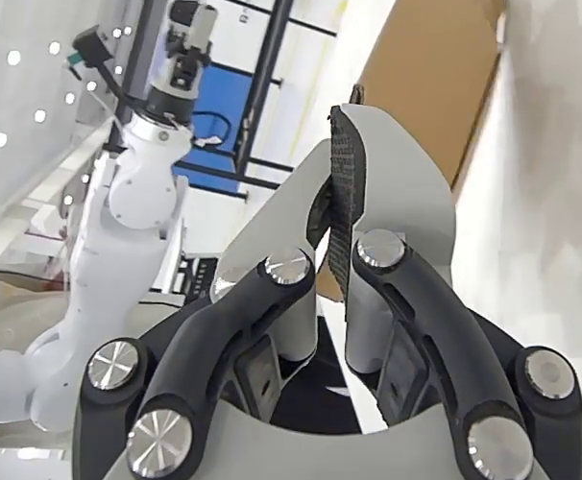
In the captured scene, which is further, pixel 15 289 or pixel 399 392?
pixel 15 289

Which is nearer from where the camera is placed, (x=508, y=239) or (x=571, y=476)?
(x=571, y=476)

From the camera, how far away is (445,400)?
0.069 m

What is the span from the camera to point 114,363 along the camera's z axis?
8.2 cm

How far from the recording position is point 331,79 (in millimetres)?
697

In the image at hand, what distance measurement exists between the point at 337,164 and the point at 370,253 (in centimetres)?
3.6

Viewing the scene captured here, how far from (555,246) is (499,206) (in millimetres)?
53

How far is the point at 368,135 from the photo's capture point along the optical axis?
107 millimetres

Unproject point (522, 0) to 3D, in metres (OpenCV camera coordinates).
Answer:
(0.150, -0.155, 0.264)

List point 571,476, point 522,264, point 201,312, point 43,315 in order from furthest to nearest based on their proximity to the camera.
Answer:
1. point 43,315
2. point 522,264
3. point 201,312
4. point 571,476

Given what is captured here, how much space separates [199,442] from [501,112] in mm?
276

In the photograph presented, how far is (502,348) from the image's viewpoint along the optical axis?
3.16 inches

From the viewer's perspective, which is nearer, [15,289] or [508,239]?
[508,239]

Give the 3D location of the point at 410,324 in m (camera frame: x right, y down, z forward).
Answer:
(0.019, 0.014, 0.079)

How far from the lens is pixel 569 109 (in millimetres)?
221

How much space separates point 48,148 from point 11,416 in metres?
6.142

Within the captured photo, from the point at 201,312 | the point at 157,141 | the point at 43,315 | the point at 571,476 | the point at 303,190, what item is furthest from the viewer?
the point at 43,315

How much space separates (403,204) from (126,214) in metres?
0.536

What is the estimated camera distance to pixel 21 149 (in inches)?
227.78

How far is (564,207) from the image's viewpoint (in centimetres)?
22.1

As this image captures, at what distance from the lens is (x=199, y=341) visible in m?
0.078

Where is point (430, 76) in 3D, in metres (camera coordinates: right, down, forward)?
(0.074, -0.088, 0.239)

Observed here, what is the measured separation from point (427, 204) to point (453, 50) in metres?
0.186
